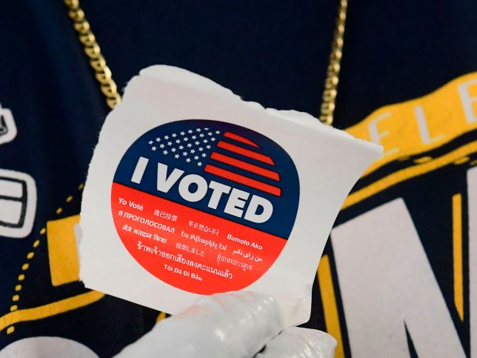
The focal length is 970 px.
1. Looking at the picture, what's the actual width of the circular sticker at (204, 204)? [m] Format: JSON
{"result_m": 0.050}
